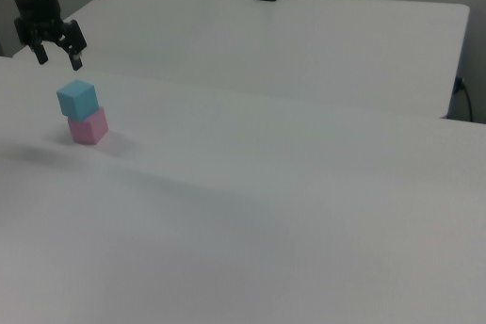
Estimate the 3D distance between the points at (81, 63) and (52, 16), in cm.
11.1
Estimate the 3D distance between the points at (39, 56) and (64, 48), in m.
0.091
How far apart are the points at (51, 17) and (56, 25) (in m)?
0.019
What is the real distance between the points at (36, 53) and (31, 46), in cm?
1.6
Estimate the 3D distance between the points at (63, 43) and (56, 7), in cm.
7.0
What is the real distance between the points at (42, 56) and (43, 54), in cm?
0.5
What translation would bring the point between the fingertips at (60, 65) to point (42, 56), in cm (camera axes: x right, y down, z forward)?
-3.9, -2.0, 1.3
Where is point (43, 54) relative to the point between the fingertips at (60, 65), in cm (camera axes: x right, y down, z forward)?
-3.8, -2.4, 1.5
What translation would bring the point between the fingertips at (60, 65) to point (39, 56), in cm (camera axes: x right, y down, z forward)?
-4.5, -1.8, 0.5
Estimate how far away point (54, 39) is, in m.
1.083
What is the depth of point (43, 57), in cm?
116.8
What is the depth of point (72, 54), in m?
1.099
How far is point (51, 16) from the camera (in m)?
1.057
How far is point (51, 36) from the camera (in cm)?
108.2
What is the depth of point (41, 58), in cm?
116.4
